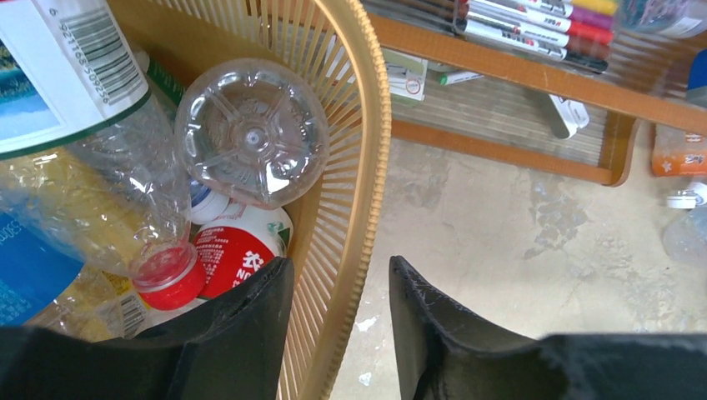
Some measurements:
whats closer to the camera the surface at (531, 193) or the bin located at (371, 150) the bin located at (371, 150)
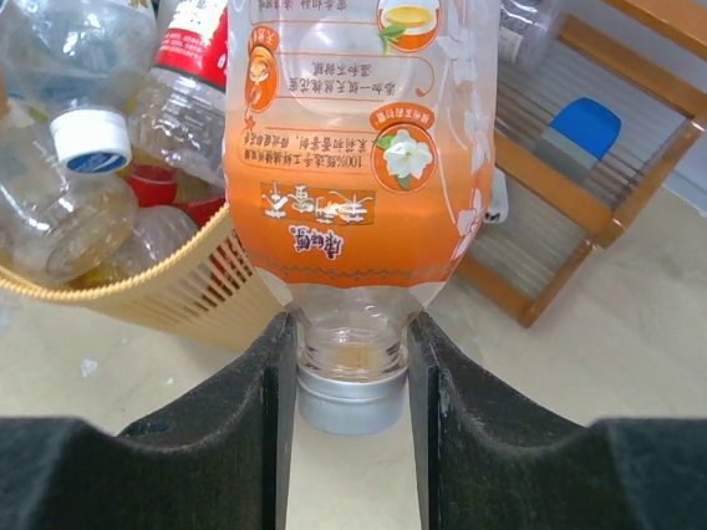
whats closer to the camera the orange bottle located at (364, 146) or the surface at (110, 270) the orange bottle located at (364, 146)
